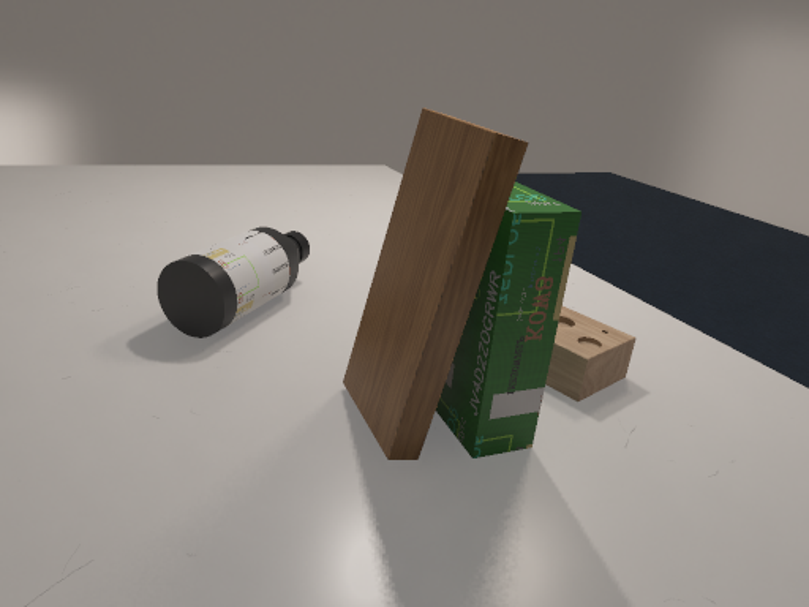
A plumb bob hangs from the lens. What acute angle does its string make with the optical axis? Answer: 67°
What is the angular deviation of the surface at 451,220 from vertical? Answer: 12°
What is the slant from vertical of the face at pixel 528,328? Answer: 0°
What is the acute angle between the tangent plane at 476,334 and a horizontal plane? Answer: 90°
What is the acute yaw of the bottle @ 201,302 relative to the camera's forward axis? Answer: 19°
